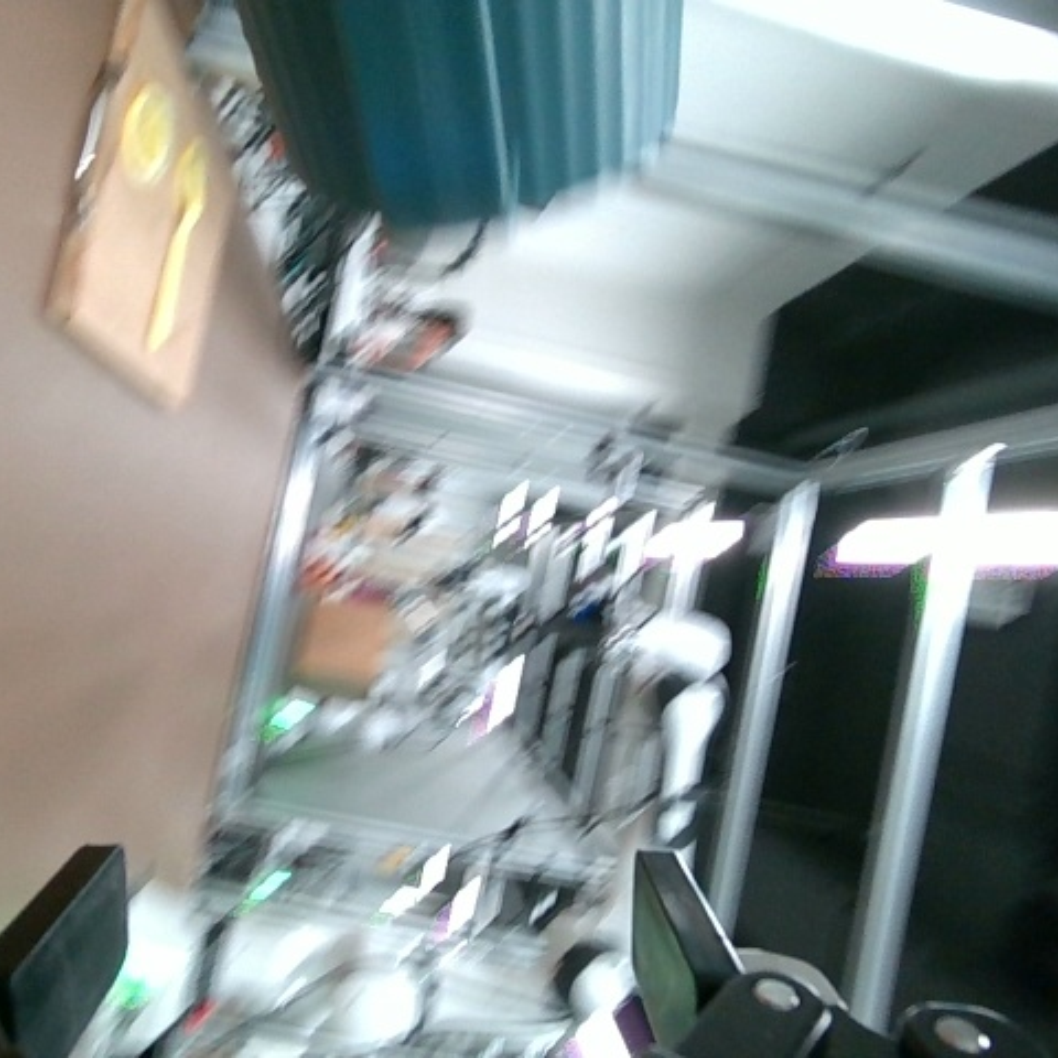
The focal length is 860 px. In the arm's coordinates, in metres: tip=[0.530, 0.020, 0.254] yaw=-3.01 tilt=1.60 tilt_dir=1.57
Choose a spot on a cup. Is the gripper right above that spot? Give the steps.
Cup: at (466, 102)
Going straight down, the gripper lands: left of the picture
Gap right in the picture ≈ 0.132 m
Gap up in the picture ≈ 0.009 m
Picture right, in the arm's axes = (cos(yaw), sin(yaw)) = (cos(-3.01), sin(-3.01)) = (-0.991, -0.131)
Picture up, in the arm's axes = (-sin(yaw), cos(yaw)) = (0.131, -0.991)
Move = gap right × picture right + gap up × picture up = 0.132 × (-0.991, -0.131) + 0.009 × (0.131, -0.991) = (-0.130, -0.026) m
New position = tip + move = (0.530, 0.020) + (-0.130, -0.026) = (0.400, -0.006) m
Length of the move = √((-0.130)² + (-0.026)²) = 0.133 m
Lined up (within 0.02 m)? 0.133 ≥ 0.02, so no
